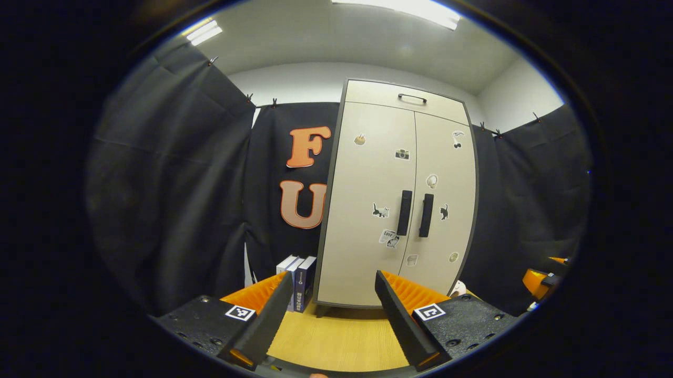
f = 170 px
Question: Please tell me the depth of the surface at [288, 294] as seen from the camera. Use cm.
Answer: About 12.4 cm.

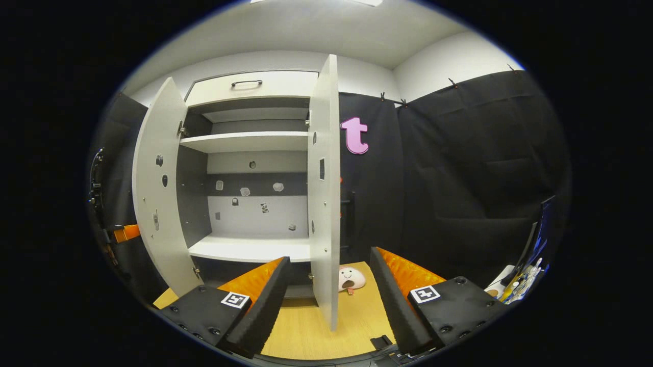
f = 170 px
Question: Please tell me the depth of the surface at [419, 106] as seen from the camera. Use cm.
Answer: About 28.5 cm.

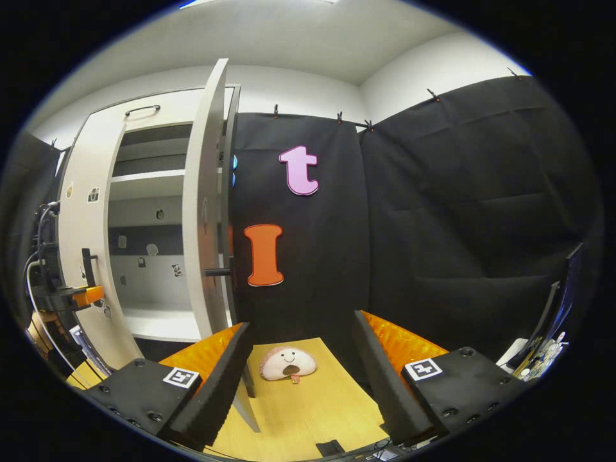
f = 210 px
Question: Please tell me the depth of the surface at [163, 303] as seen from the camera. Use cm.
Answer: About 16.6 cm.

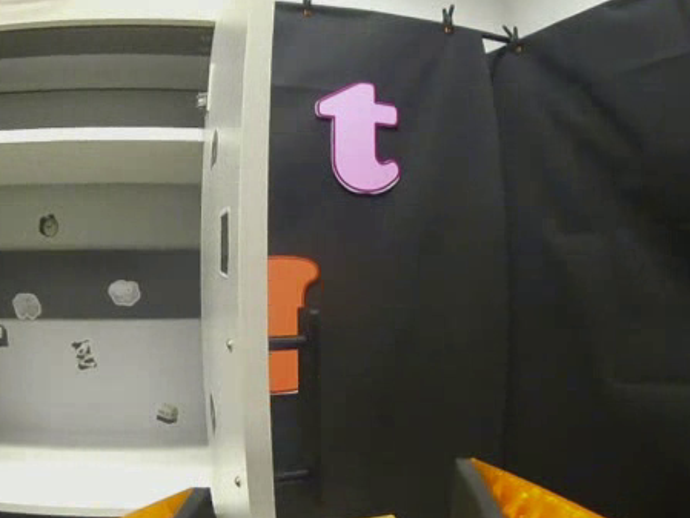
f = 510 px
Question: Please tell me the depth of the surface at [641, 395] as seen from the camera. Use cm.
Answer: About 26.1 cm.

